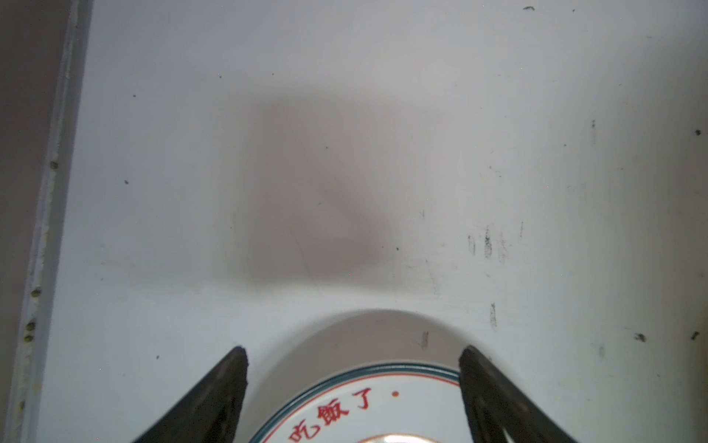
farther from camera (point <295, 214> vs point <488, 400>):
point <295, 214>
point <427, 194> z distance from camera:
14.1 centimetres
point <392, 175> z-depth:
14.1 centimetres
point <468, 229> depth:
14.1 centimetres
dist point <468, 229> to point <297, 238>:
9.6 centimetres
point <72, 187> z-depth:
13.7 centimetres
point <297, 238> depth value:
13.8 centimetres
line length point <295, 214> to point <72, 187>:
12.4 centimetres
